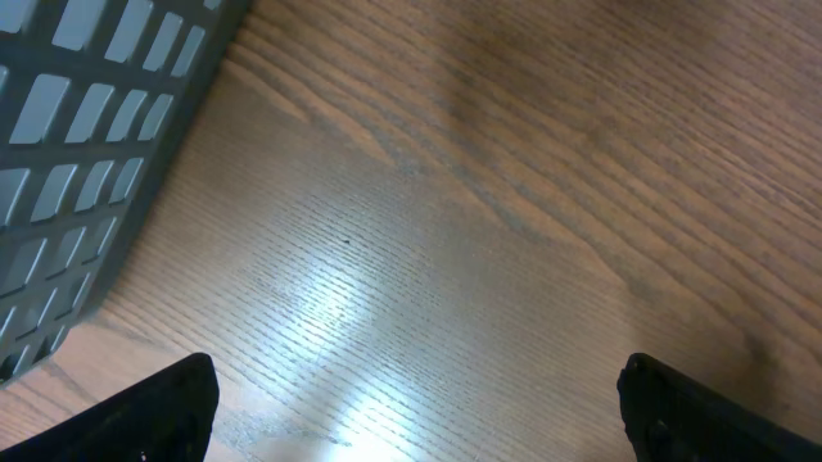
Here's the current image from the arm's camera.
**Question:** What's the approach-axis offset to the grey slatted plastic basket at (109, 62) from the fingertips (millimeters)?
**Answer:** That'd be 95 millimeters.

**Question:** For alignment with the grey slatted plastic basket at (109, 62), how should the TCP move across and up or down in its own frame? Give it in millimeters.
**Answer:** It's 113 millimeters left and 61 millimeters up in the gripper's frame.

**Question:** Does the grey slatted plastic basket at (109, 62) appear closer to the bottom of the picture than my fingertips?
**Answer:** No.

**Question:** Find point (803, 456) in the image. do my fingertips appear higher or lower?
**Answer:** The fingertips are higher in the image.

